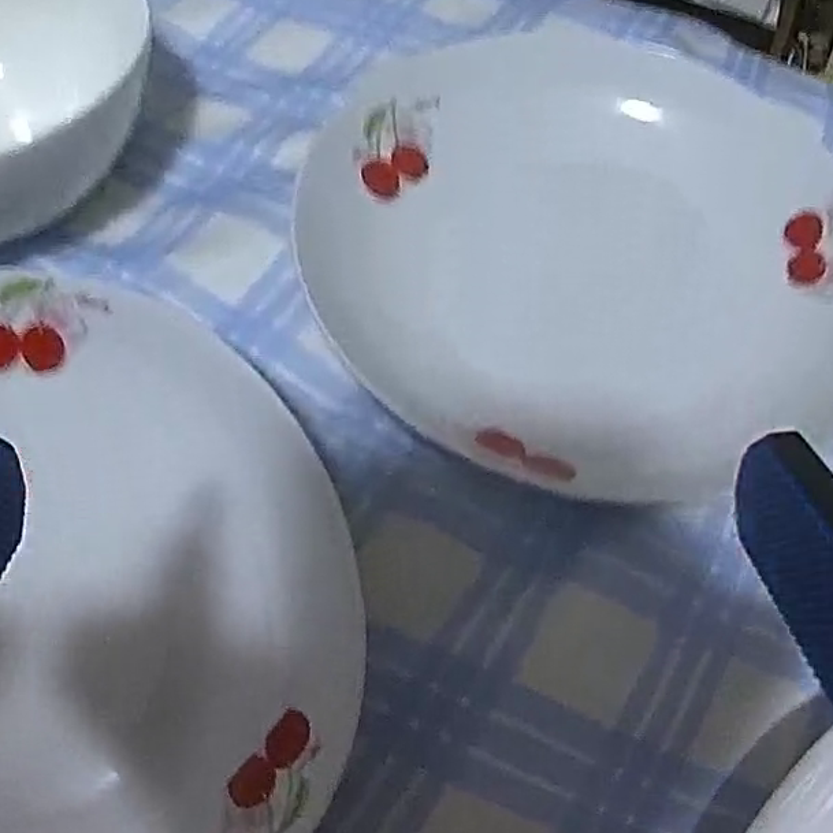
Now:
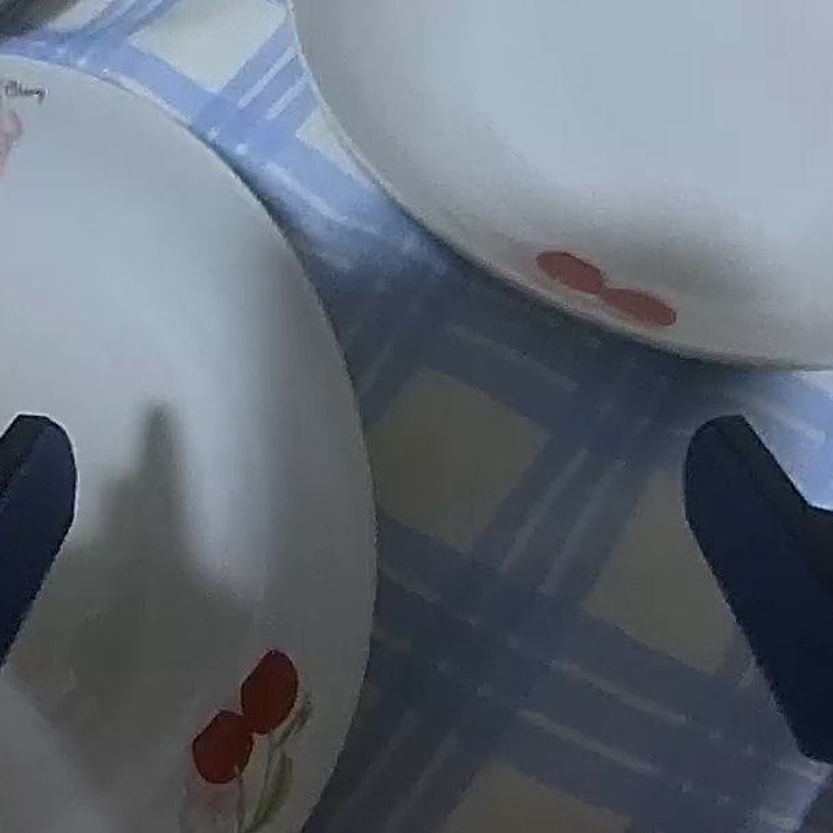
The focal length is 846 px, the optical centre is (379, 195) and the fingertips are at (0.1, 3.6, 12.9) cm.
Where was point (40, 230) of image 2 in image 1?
[102, 404]
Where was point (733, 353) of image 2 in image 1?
[621, 498]
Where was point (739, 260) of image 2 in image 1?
[630, 428]
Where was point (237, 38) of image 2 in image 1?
[248, 263]
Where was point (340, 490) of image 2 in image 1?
[337, 596]
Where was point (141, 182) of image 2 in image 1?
[183, 374]
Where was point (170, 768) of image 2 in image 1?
[211, 797]
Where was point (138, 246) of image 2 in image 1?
[179, 419]
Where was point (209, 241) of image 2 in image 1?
[236, 418]
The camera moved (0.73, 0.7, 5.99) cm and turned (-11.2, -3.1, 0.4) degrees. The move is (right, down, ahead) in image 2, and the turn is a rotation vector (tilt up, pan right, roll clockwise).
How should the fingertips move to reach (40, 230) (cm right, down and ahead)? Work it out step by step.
Same point in image 1: (102, 404)
Lens distortion: noticeable, but triangulation still works here
Without the rotation = (102, 404) rotated by (11.2, 3.1, -0.4) degrees = (160, 234)
Parallax in x = 160 − 40 = 120 px
Pixels from centre = 160 − 379 = -219 px
Depth = (focal length × move right − pixels from centre × move ahead) ÷ parallax = (846 × 0.73 − (-219) × 5.99) ÷ 120 = (617.58 − (-1311.81)) ÷ 120 = 1929.39 ÷ 120 = 16.1 cm
Right of the camera ≈ -6.9 cm
Down from the camera ≈ 0.7 cm
From the fingertips = (right, down, depth) − fingertips = (-6.9, 0.7, 16.1) − (0.1, 3.6, 12.9) = (-7.0, -2.9, 3.2) cm
Is that point where the fingertips would close? no
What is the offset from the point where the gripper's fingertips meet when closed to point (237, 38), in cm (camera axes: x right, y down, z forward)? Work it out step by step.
Same point in image 1: (248, 263)
Lens distortion: small
Without the rotation = (248, 263) rotated by (11.2, 3.1, -0.4) degrees = (294, 98)
Parallax in y = 98 − 38 = 60 px
Pixels from centre = 98 − 195 = -97 px
Depth = (focal length × move down − pixels from centre × move ahead) ÷ parallax = (846 × 0.7 − (-97) × 5.99) ÷ 60 = (592.2 − (-581.03)) ÷ 60 = 1173.23 ÷ 60 = 19.6 cm
Right of the camera ≈ -3.4 cm
Down from the camera ≈ -3.7 cm
From the fingertips = (right, down, depth) − fingertips = (-3.4, -3.7, 19.6) − (0.1, 3.6, 12.9) = (-3.5, -7.3, 6.7) cm
Is that point where the fingertips would close? no
